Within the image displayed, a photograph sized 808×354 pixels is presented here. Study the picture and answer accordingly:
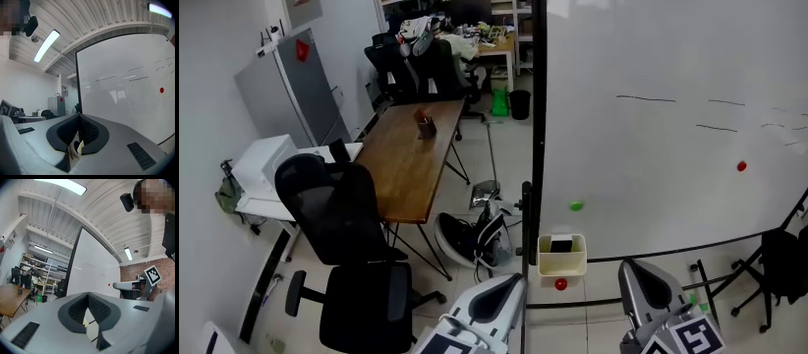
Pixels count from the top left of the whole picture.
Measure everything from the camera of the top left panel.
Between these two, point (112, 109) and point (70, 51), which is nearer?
point (112, 109)

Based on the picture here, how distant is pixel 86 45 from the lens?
1.66 m

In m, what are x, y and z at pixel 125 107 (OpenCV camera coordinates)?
(0.230, 0.115, 0.267)

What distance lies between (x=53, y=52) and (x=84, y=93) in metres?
2.31

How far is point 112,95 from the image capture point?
0.31 metres

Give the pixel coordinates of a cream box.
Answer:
(80, 146)

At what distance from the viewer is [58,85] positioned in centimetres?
297.7

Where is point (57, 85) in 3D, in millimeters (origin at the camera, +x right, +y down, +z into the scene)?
(-1878, -141, 2931)

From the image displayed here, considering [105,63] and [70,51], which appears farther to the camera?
[70,51]

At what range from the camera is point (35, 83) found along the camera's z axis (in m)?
1.72

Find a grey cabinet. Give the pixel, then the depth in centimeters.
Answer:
(56, 102), 195.8 centimeters

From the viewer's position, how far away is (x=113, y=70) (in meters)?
0.34

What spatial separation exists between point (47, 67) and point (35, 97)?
1.53m

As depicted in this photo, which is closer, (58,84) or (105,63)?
(105,63)

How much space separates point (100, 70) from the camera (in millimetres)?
372

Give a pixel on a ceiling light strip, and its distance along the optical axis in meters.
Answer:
[47, 45], 0.885 meters

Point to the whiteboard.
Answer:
(131,112)

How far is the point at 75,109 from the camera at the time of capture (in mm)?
3563

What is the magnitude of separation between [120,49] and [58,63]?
2749 millimetres

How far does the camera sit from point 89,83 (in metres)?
0.39

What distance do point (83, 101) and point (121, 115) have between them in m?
0.26
